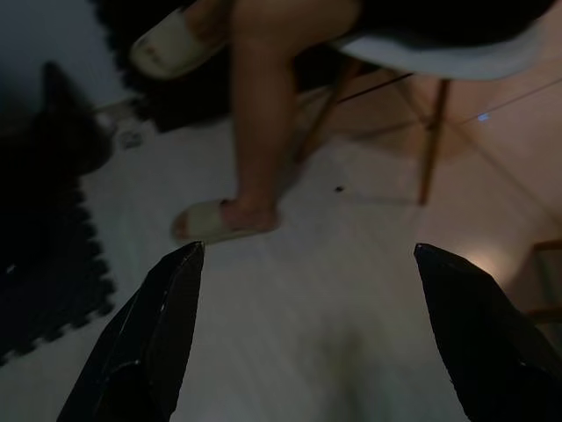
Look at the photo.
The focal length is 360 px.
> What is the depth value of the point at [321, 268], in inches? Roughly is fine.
It's about 34 in away.
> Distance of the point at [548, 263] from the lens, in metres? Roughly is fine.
About 0.88 m from the camera.
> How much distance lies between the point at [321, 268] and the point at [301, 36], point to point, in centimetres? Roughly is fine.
I'd say 52 cm.
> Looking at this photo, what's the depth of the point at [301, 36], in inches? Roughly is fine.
Approximately 23 in.
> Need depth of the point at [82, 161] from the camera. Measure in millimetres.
937 mm or so.
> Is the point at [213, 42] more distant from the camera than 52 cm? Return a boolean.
True
